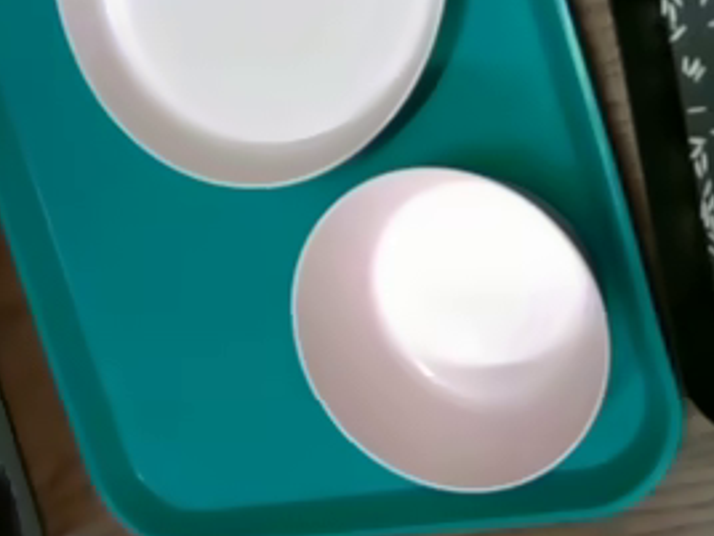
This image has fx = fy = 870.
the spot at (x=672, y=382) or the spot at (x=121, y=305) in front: spot at (x=672, y=382)
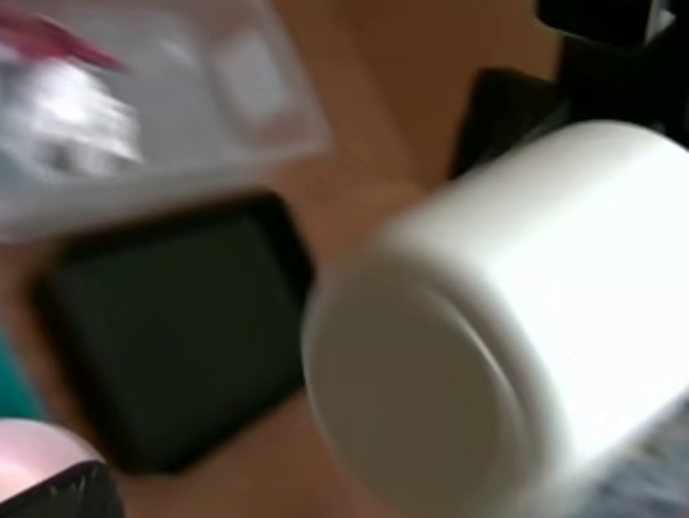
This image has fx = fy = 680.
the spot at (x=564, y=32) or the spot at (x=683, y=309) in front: spot at (x=683, y=309)
